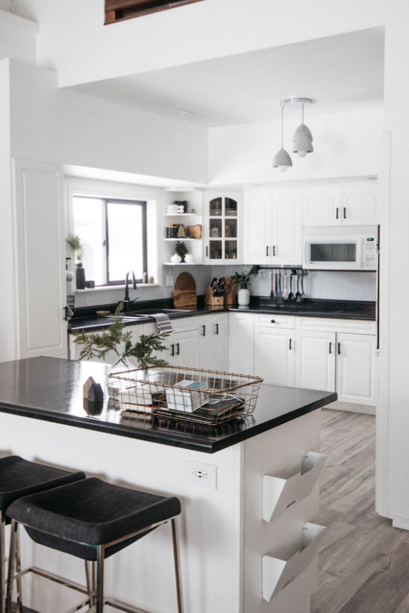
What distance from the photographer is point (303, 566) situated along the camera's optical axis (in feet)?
8.18

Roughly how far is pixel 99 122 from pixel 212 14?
150 cm

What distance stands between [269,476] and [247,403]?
28 centimetres

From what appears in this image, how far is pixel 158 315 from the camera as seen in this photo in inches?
229

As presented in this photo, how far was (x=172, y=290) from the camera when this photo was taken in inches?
275

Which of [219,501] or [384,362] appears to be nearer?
[219,501]

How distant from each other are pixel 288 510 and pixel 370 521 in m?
1.34

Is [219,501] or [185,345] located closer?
[219,501]

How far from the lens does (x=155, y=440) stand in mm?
2166

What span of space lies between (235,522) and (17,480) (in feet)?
2.80

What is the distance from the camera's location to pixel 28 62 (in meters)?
4.72

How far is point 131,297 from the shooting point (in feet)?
21.1

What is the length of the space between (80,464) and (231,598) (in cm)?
81

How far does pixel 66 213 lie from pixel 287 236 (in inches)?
86.1

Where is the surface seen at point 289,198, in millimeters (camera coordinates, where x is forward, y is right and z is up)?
(6402, 835, 1062)

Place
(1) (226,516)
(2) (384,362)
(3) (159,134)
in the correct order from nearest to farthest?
(1) (226,516) → (2) (384,362) → (3) (159,134)

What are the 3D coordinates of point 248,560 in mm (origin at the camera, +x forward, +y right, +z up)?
(2301, 154, -897)

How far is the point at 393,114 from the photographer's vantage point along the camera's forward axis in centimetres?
341

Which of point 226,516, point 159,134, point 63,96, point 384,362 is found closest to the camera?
point 226,516

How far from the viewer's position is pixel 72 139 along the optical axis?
4828 millimetres

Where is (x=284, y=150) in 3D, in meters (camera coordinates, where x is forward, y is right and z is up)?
(5.59, 0.69, 1.34)

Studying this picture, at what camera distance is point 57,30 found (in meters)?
4.67

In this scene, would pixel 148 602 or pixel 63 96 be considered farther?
pixel 63 96
